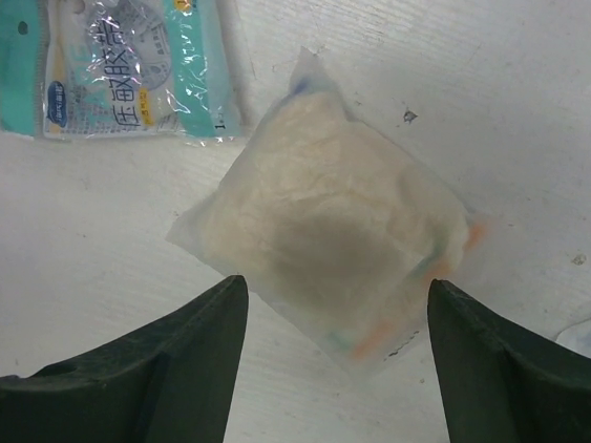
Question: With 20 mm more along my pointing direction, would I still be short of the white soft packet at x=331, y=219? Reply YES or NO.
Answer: YES

